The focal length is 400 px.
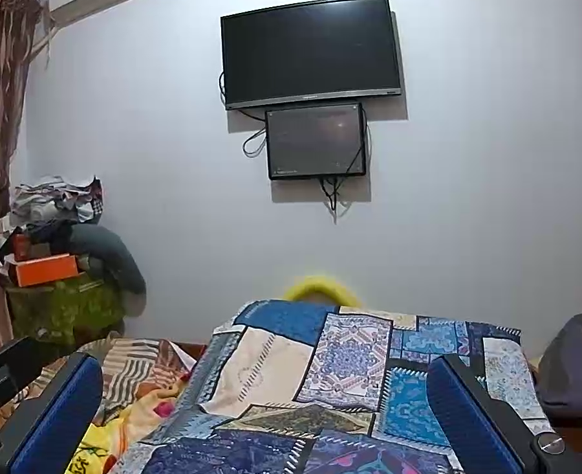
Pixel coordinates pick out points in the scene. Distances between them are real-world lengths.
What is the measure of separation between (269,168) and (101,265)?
905 millimetres

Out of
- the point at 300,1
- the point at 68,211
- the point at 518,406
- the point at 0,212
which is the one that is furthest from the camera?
the point at 0,212

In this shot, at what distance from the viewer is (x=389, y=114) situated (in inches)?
60.49

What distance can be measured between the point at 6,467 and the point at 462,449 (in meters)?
0.125

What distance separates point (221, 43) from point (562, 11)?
156.5cm

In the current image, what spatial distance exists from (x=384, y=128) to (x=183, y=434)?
4.453ft

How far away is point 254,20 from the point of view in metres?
1.537

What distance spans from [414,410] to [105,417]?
0.742 metres

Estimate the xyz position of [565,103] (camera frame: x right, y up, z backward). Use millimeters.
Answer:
(1176, 568, -1334)

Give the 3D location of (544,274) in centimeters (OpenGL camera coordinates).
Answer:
(109.6, -15.3, -146.2)

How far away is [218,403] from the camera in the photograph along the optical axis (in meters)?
0.704

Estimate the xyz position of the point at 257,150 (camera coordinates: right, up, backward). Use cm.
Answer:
(-14.3, 37.2, -169.1)

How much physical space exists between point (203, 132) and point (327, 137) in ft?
1.902

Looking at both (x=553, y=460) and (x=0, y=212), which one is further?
(x=0, y=212)

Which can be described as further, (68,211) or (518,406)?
(68,211)

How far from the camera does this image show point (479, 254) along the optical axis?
1.527 m

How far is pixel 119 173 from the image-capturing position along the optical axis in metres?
1.865

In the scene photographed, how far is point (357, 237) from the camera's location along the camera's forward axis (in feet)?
5.391

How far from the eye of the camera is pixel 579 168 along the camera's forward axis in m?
1.358

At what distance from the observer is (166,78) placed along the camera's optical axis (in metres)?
1.740

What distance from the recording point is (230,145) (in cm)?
171.5

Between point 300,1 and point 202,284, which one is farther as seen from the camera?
point 202,284

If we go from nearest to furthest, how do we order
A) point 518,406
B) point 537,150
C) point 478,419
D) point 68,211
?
point 478,419 → point 518,406 → point 537,150 → point 68,211
